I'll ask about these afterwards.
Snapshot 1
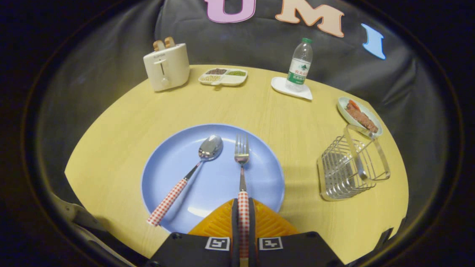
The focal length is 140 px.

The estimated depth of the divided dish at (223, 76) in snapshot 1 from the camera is 44 cm.
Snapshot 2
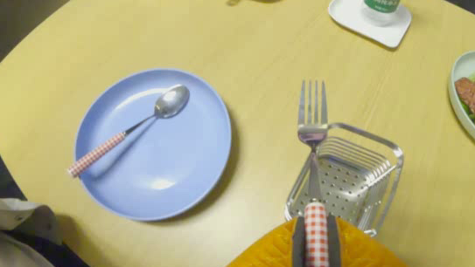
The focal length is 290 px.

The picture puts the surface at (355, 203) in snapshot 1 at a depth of 16 cm.
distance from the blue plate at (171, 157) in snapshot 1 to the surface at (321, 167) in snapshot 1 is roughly 27 cm
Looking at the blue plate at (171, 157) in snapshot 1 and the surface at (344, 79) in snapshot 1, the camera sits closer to the blue plate at (171, 157) in snapshot 1.
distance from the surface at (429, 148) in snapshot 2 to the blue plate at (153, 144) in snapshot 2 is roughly 35 cm
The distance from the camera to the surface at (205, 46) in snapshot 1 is 58 cm.
